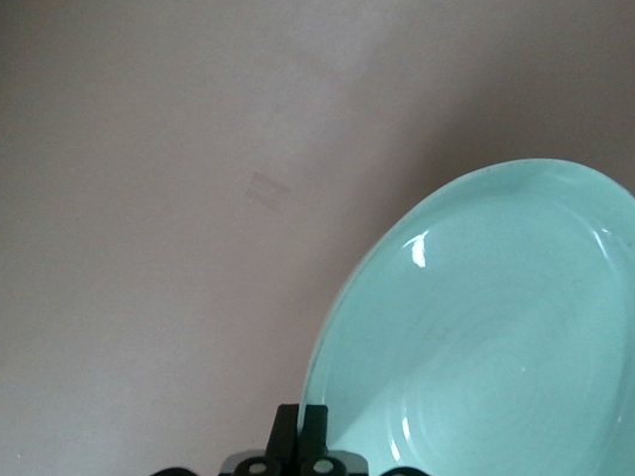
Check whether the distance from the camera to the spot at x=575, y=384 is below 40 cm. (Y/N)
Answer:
Y
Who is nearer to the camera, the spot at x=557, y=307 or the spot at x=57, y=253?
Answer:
spot at x=557, y=307
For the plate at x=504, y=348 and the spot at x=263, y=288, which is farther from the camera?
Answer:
spot at x=263, y=288
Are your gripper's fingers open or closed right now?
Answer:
They look nearly closed, with the rim of the dish between them.
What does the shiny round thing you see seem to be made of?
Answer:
Glazed ceramic, by the look of it
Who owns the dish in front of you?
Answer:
I can't tell who owns it from the photo.
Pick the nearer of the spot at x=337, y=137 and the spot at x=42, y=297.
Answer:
spot at x=337, y=137
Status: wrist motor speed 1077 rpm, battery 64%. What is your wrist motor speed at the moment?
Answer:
1077 rpm
